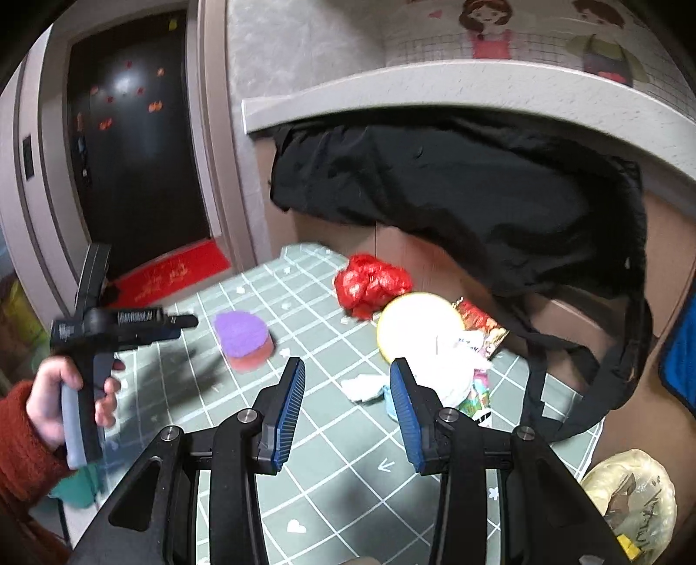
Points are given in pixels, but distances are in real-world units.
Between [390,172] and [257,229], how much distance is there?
603 mm

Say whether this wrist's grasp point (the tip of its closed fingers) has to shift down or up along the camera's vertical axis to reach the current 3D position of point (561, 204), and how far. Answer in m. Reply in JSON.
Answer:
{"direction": "up", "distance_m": 0.116}

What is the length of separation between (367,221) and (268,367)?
0.898ft

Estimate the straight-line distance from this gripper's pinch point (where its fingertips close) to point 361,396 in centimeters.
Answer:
15.7

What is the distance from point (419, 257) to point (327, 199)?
0.631ft

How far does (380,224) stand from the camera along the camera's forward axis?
42.2 cm

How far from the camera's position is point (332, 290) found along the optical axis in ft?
1.44

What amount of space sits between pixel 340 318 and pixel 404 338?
10.8 cm

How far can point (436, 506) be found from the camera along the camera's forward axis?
0.544ft

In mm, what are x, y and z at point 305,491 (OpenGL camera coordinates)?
(-36, -174, -187)

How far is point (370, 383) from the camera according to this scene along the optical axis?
282 millimetres

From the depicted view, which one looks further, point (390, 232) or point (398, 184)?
point (390, 232)

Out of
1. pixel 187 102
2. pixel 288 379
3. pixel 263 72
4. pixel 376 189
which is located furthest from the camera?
pixel 187 102

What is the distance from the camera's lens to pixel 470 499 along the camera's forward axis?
0.04m

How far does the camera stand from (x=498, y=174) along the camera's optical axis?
0.689 feet

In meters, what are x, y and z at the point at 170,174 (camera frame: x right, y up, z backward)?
(-1.330, 0.904, -1.548)

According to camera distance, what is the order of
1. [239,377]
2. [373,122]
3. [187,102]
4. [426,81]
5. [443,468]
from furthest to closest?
[187,102] > [373,122] > [239,377] > [426,81] > [443,468]

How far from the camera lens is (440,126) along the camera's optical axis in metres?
0.25

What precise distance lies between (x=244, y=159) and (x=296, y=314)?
56.1 cm

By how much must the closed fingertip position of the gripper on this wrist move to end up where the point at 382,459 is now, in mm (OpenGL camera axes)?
(32, -115, -82)

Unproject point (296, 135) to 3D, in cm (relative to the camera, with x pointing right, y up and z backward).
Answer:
(-10.1, 32.0, -46.4)

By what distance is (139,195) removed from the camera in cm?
146.9

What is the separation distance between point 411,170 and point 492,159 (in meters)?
0.11

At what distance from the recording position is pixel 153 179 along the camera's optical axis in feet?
4.87

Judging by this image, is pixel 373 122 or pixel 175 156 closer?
pixel 373 122

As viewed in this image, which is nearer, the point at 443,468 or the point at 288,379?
the point at 443,468

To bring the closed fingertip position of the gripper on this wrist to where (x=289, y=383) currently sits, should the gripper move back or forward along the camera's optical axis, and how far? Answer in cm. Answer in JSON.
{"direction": "back", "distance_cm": 3.3}
